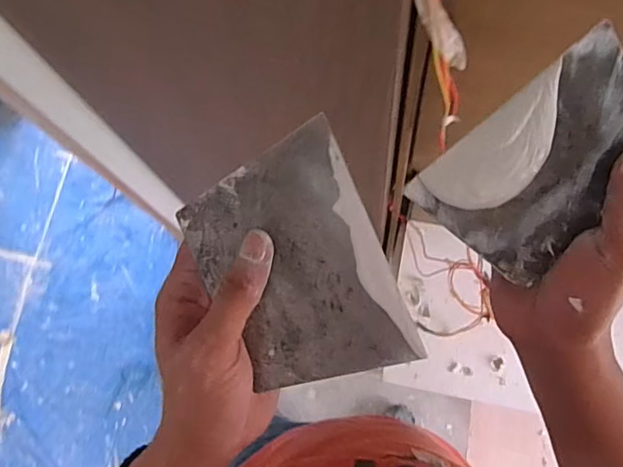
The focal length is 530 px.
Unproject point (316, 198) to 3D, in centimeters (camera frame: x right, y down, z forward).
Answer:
(0.4, -2.0, 29.5)

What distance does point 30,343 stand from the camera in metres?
2.137

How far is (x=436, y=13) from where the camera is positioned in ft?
1.557

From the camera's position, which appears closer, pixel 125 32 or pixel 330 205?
pixel 330 205

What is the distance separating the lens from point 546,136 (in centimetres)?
28.7

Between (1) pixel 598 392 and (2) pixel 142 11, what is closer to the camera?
(1) pixel 598 392

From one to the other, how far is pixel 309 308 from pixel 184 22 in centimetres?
41.5

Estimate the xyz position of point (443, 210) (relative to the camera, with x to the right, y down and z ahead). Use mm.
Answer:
(78, -14, 304)

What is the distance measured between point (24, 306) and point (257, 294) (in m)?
2.213

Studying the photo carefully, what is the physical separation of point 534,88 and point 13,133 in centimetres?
252.5

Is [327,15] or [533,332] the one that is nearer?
[533,332]

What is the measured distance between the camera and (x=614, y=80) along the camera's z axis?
0.290m

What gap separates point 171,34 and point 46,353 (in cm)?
185.6

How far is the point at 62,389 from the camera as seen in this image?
6.882 feet

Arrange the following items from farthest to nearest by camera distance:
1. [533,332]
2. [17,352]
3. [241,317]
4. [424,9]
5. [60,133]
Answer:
[17,352] → [60,133] → [424,9] → [533,332] → [241,317]

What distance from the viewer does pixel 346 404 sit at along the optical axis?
57.86 inches

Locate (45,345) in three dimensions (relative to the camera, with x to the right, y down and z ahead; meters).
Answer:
(-1.002, 0.422, 2.118)

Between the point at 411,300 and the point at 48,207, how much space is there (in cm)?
171.7

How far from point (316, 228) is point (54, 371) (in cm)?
210.4

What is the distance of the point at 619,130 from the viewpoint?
29.5 cm

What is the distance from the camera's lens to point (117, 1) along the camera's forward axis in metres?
0.563

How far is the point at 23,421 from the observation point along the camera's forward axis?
206.1 cm

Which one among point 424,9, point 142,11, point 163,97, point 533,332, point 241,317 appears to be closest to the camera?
point 241,317
